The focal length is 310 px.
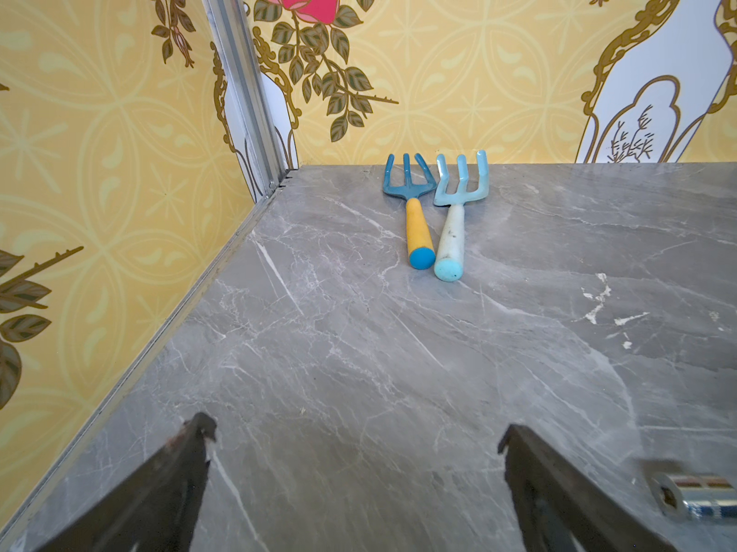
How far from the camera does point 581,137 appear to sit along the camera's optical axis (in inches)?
17.10

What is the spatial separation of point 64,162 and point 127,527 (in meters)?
0.297

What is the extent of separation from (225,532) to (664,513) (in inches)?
8.91

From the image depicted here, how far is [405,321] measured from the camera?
0.259 metres

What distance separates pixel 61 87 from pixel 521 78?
48.6 centimetres

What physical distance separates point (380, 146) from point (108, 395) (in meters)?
0.450

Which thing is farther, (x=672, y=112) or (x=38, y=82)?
(x=672, y=112)

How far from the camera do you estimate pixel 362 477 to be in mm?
183

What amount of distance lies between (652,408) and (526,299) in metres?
0.097

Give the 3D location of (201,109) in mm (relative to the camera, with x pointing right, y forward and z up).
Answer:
(-214, 375, 198)

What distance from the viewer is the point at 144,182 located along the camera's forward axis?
1.003 ft

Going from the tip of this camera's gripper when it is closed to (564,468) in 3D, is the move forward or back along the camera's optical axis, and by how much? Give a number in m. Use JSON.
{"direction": "back", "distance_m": 0.019}

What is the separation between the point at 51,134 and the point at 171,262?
0.493ft

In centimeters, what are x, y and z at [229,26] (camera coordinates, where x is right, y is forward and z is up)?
(-18.5, 39.1, 31.0)

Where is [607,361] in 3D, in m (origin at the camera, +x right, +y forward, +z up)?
(0.163, 0.223, -0.055)

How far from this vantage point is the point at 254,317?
0.275 metres

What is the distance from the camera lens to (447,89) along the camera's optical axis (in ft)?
1.393

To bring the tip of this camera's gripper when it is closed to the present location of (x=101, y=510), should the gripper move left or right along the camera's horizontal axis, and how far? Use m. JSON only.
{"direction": "left", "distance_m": 0.048}

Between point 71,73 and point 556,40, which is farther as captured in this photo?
point 556,40

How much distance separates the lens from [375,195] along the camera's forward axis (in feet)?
1.350

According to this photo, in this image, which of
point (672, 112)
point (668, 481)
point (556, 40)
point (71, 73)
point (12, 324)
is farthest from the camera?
point (672, 112)

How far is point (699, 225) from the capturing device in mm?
318

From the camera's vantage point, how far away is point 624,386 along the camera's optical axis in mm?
210

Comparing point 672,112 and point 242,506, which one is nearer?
point 242,506

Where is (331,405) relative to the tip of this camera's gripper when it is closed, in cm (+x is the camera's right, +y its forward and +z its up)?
(-2.1, 11.7, -3.6)

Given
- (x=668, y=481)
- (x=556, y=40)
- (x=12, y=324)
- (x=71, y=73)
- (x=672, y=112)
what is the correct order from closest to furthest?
1. (x=668, y=481)
2. (x=12, y=324)
3. (x=71, y=73)
4. (x=556, y=40)
5. (x=672, y=112)

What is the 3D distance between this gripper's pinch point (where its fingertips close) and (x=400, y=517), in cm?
10.5
